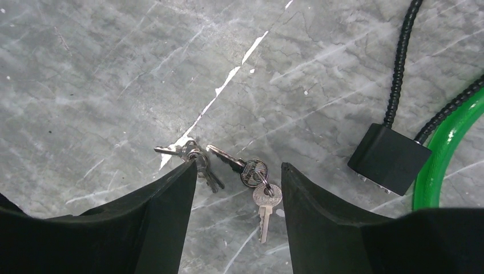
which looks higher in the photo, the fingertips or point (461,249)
the fingertips
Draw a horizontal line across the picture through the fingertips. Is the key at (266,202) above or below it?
below
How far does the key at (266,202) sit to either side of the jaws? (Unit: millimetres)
19 mm to the right
